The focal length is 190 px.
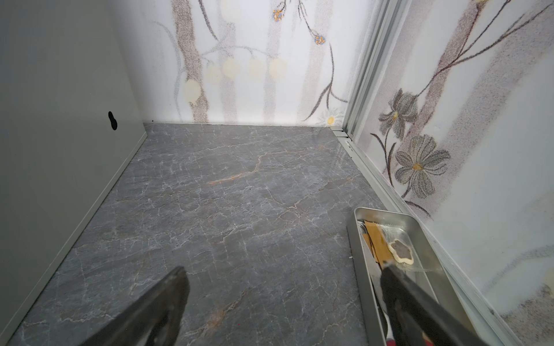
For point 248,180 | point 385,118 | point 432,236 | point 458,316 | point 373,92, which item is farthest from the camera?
point 373,92

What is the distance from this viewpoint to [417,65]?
0.36 meters

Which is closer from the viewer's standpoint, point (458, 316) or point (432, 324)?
point (432, 324)

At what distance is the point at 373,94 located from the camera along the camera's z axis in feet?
1.52

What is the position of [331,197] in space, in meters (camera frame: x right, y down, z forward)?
(0.075, 0.047, 0.309)

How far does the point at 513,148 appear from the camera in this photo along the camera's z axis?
23.3 cm

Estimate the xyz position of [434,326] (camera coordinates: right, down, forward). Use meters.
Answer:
(0.049, 0.049, 0.064)

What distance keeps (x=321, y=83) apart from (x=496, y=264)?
426 mm

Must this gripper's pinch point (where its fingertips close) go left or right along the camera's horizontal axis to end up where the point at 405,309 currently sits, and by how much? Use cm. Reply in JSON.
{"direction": "right", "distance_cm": 4.9}

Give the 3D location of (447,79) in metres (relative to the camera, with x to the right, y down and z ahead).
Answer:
(0.253, -0.126, 0.304)

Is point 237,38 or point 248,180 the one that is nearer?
point 248,180

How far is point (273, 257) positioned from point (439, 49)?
15.39 inches

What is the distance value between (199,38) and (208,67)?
5.1 cm

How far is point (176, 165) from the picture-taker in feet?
1.04

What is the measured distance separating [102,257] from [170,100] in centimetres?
32.7

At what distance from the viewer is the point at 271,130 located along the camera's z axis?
444 mm

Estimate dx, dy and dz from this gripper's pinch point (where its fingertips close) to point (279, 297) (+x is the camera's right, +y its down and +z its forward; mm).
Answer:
(-4, 73, 101)

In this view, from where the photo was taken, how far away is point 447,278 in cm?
20.5

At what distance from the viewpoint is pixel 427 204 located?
1.130ft

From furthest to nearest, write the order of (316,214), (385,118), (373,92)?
(373,92) → (385,118) → (316,214)

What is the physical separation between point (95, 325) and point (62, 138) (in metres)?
0.17

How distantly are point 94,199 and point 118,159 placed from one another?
0.07m

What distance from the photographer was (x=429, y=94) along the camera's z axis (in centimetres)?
33.3

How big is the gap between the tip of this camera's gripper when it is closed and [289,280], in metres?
0.13

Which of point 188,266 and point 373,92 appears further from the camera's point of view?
point 373,92

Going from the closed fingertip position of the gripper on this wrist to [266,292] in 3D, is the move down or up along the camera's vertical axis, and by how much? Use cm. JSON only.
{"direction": "down", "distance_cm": 6.9}

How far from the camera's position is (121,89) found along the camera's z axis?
0.29 metres
